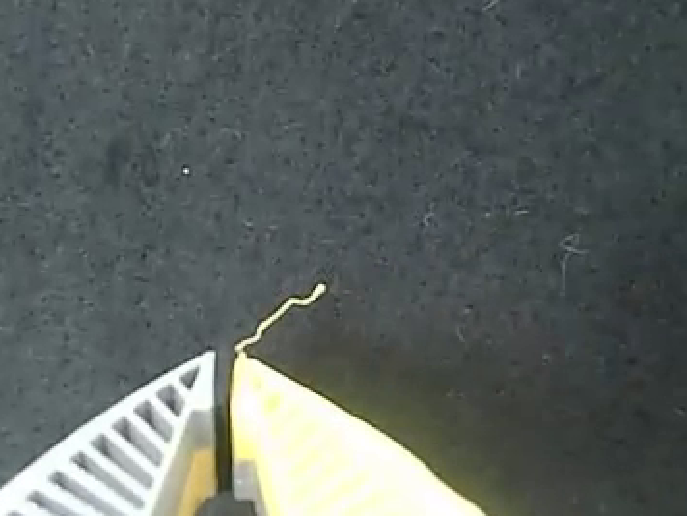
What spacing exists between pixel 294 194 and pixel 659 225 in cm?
6.4

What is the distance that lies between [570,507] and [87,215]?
0.315ft

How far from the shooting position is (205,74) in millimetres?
158

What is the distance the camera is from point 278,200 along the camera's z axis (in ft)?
0.510

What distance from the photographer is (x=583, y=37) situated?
0.165 meters

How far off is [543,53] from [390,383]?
2.61 inches

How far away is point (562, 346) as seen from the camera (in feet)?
0.511

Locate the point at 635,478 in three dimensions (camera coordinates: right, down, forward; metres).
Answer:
(0.048, 0.037, 0.153)

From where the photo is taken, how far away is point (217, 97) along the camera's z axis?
15.8 cm

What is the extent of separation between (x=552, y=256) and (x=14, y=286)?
95 millimetres

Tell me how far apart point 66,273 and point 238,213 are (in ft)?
0.105

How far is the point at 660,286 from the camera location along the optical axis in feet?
0.520

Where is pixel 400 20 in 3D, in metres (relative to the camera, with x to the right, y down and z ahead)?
(0.010, -0.044, 0.163)

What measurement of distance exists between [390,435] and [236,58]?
72 millimetres

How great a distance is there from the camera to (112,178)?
0.154 m

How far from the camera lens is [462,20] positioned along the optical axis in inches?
6.44

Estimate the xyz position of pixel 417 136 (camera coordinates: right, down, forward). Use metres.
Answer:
(0.013, -0.022, 0.159)

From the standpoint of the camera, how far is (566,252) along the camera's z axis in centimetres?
15.8
